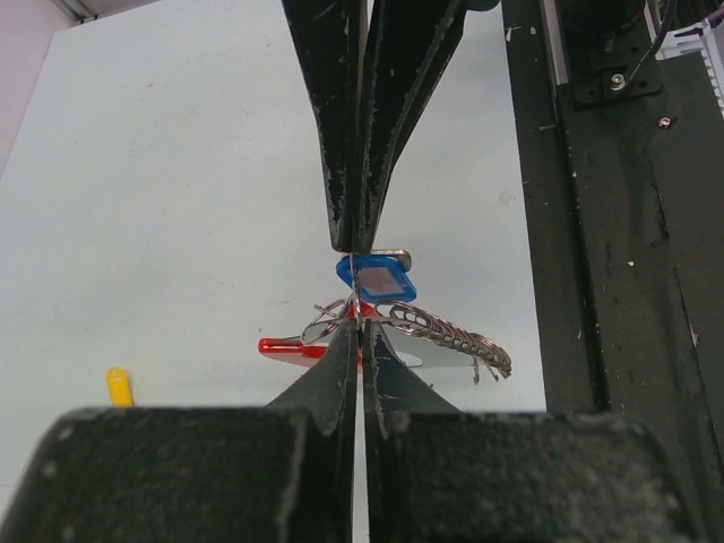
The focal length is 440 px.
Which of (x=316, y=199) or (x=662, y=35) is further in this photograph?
(x=316, y=199)

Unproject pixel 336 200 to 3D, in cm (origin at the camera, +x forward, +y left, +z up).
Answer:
(12.2, 0.8, 2.0)

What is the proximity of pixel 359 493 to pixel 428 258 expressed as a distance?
1.066 feet

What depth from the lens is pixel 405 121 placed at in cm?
10.9

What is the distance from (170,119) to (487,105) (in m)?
0.399

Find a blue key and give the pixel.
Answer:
(377, 278)

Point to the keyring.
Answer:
(447, 334)

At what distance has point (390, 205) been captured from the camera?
0.431 meters

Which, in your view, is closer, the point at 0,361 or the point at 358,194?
the point at 358,194

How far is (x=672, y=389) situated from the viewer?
0.305 m

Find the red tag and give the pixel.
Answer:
(283, 347)

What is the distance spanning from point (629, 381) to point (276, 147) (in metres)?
0.408

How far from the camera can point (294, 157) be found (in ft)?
1.592

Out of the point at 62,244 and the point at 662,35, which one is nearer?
the point at 662,35

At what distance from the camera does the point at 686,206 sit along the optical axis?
1.130 feet

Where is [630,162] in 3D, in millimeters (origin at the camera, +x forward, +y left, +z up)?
(370, -224, 95)

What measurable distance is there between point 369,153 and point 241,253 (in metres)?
0.373

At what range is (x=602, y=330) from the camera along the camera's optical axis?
333mm

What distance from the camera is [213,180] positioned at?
1.673ft

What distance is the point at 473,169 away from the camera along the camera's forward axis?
0.419m
